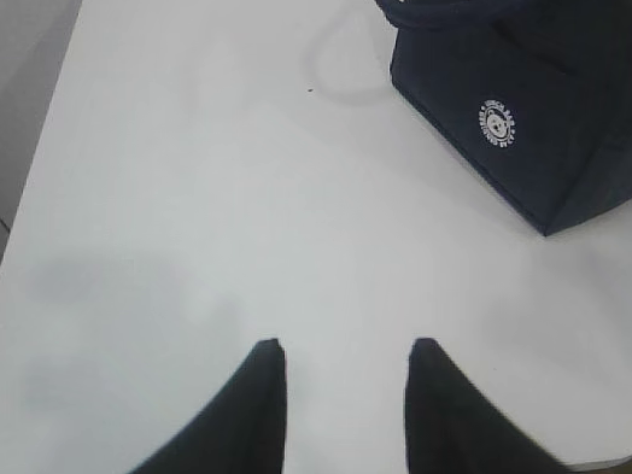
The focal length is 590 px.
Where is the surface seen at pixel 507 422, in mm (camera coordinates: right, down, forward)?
(27, 26, 84)

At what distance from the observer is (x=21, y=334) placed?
403 millimetres

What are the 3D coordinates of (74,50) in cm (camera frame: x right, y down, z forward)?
(-23.7, -18.4, 59.2)

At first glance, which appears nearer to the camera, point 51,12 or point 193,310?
point 193,310

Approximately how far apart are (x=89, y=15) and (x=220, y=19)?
0.141m

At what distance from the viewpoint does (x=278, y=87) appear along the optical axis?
1.750 feet

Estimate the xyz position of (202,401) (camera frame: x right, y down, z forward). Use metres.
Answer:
(-0.069, 0.099, 0.364)

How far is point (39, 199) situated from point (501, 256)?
13.93 inches

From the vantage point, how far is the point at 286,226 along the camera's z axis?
439 millimetres

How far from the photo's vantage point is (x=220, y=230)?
44.1 centimetres

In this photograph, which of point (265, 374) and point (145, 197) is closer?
point (265, 374)

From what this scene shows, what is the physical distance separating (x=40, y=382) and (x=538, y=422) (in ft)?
0.989

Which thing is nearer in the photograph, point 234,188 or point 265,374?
point 265,374

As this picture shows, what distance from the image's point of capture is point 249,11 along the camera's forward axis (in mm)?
607

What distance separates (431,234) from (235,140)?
18.5 centimetres

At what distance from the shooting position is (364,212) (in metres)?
0.440

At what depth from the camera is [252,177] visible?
47.0cm

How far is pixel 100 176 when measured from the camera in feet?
1.592

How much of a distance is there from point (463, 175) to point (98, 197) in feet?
0.935

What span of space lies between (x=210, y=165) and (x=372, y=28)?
221mm

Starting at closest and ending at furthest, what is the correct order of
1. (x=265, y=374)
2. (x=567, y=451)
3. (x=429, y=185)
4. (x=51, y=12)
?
(x=265, y=374), (x=567, y=451), (x=429, y=185), (x=51, y=12)

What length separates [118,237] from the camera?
0.446 meters

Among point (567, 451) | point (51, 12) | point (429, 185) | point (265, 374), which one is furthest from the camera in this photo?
point (51, 12)
